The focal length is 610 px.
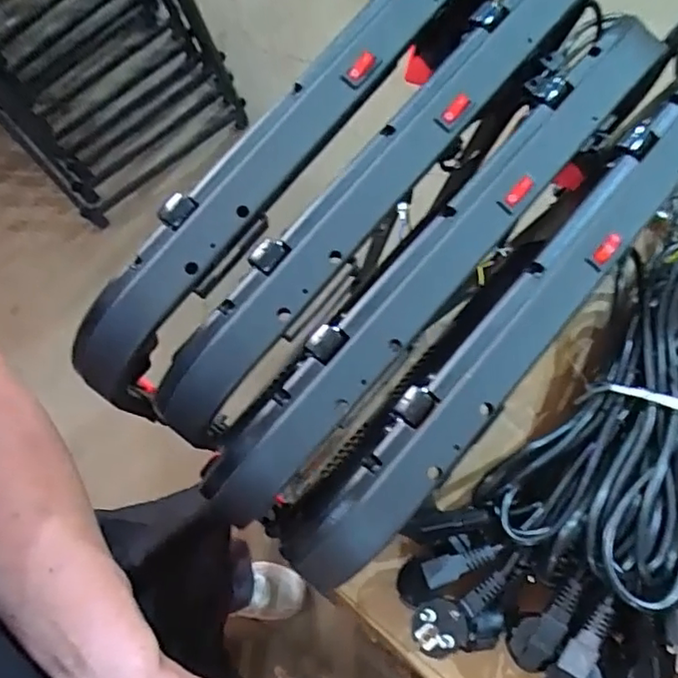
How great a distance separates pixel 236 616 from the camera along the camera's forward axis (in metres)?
1.258

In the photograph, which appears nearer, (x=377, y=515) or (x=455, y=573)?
(x=377, y=515)

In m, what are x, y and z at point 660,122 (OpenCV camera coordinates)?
(0.215, -0.142, 0.401)

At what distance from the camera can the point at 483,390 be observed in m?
0.360

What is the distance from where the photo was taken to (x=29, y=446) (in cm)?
39.1

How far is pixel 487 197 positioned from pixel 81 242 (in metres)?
1.449

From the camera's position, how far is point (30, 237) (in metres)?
1.508

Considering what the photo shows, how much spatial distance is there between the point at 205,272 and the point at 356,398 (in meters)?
0.129

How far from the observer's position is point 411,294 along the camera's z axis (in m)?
0.385

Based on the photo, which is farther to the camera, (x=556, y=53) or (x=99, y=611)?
(x=556, y=53)

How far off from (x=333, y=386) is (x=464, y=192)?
152 mm

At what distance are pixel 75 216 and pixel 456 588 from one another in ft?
4.903

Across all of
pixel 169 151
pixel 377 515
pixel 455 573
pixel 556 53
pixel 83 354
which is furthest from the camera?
pixel 169 151

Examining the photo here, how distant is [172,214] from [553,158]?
253mm

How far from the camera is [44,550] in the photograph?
0.374 meters

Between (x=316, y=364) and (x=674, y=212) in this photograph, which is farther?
(x=674, y=212)

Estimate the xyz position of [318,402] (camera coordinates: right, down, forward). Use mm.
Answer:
(-12, 40, 373)

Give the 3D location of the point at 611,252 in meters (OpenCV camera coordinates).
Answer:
(0.173, -0.054, 0.378)

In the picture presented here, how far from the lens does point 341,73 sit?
1.415 ft

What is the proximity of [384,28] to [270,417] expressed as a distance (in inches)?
10.66

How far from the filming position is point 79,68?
5.911 feet

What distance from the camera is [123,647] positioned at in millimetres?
368

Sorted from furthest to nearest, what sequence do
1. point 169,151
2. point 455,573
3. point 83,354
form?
1. point 169,151
2. point 83,354
3. point 455,573
